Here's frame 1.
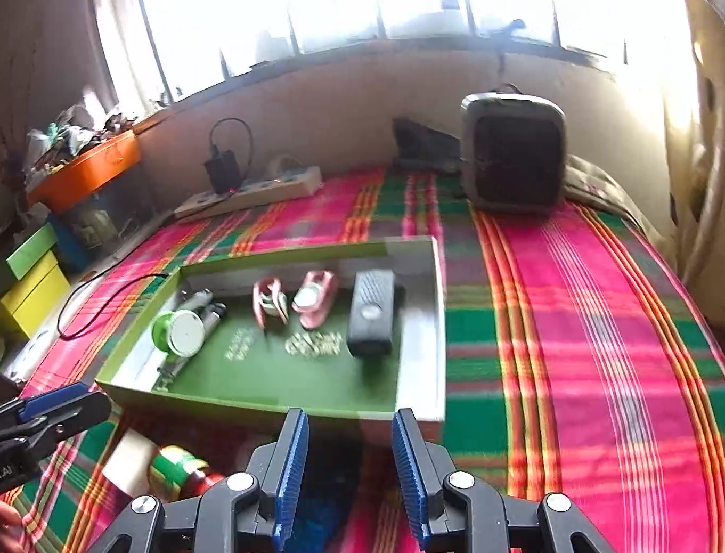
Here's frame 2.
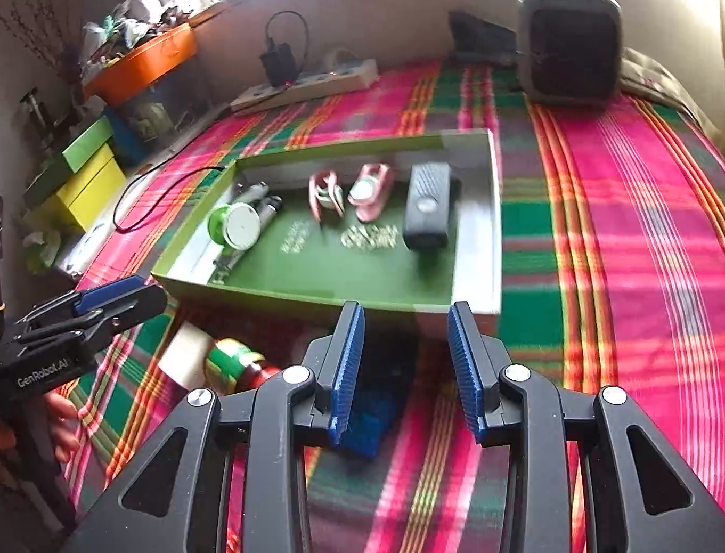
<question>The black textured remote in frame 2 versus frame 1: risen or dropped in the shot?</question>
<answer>risen</answer>
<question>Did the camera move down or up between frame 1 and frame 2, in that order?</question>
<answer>down</answer>
